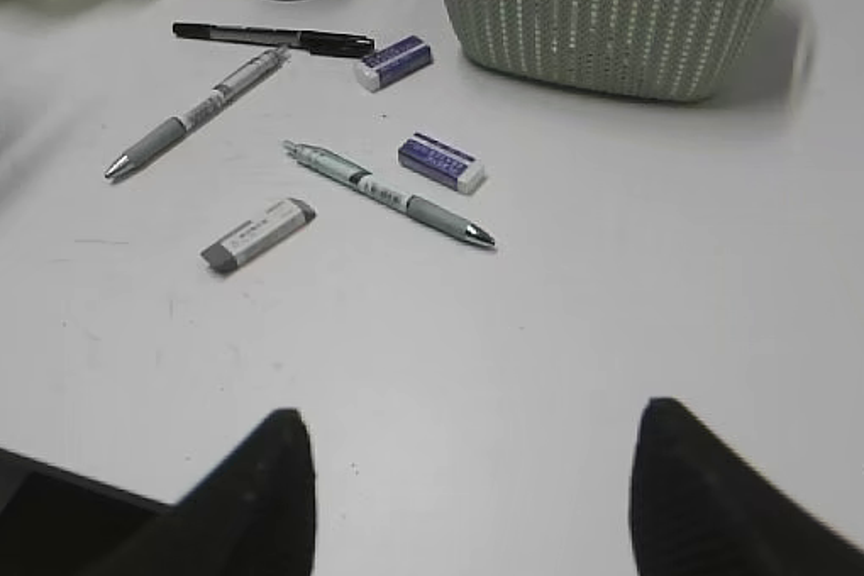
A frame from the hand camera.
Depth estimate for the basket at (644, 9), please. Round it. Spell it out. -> forty-five centimetres
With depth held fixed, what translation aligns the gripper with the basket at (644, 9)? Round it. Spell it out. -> right by ten centimetres and up by three centimetres
